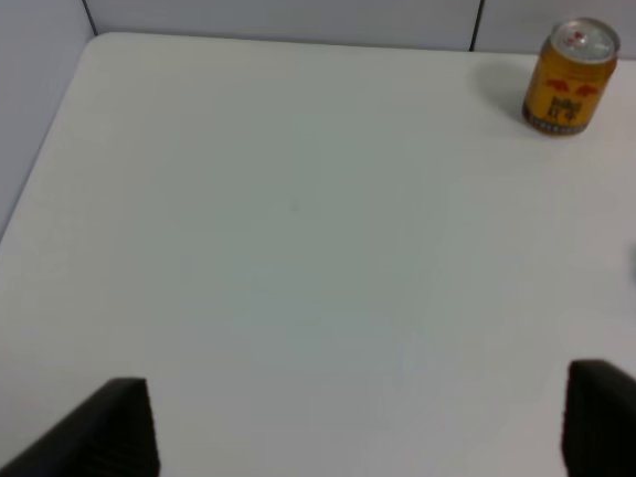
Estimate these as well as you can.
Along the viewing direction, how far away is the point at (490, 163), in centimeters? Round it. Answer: about 58 centimeters
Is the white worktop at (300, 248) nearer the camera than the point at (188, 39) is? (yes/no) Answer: yes
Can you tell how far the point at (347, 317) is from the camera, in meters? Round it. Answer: about 0.48 meters
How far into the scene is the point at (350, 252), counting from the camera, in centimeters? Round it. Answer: about 52 centimeters
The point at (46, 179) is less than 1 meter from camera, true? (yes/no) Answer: yes
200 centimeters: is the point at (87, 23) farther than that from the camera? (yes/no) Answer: no
